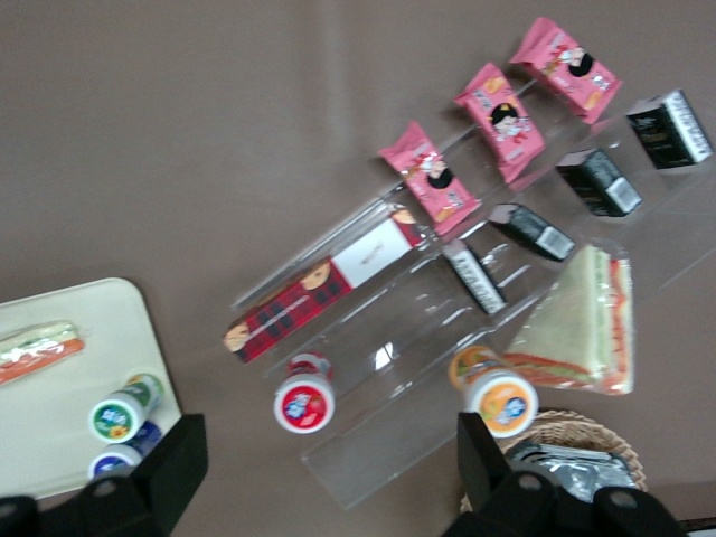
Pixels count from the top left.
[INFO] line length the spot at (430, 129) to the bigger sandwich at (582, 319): 0.300 meters
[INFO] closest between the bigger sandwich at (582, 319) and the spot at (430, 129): The bigger sandwich at (582, 319)
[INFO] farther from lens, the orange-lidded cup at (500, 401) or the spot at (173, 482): The orange-lidded cup at (500, 401)
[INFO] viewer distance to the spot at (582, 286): 0.382 meters
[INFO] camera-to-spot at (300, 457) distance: 0.599 meters
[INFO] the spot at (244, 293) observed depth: 0.559 meters
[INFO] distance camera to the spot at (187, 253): 0.547 meters
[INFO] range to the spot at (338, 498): 0.452 meters
